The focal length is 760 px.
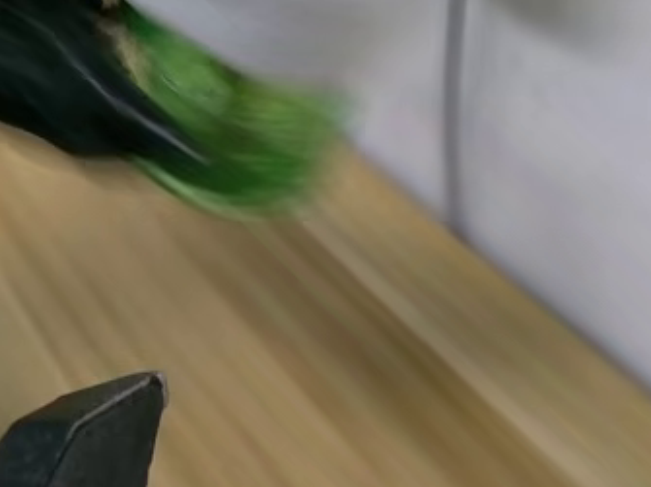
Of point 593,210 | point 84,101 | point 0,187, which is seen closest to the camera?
point 84,101

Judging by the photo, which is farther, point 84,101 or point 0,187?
point 0,187

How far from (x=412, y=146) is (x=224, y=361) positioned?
0.530ft

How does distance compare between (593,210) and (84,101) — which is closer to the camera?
(84,101)

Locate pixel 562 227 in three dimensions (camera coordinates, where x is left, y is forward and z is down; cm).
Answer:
(-10.4, 32.9, -0.7)

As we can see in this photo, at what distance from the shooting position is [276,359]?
0.31 metres

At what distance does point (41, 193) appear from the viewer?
38.6 centimetres

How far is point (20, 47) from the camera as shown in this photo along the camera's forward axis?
16.0 cm

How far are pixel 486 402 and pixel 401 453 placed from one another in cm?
4.2

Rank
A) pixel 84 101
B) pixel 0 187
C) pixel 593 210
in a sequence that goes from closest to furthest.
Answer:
pixel 84 101 < pixel 593 210 < pixel 0 187

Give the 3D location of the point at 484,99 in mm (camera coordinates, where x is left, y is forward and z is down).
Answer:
(-71, 338, -63)

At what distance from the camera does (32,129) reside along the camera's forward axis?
0.544ft

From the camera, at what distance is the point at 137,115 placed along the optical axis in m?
0.16

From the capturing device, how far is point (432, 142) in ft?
1.28

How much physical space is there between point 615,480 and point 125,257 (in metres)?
0.23

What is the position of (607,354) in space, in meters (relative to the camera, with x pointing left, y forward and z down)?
(-0.125, 0.327, 0.049)

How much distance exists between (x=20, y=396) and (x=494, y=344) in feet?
0.64

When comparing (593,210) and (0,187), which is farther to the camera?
(0,187)

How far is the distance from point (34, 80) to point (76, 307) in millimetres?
194

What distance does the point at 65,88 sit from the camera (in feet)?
0.51

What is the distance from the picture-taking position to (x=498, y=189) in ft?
1.17

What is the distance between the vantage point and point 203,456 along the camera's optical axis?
284 mm

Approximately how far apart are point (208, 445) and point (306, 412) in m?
0.04
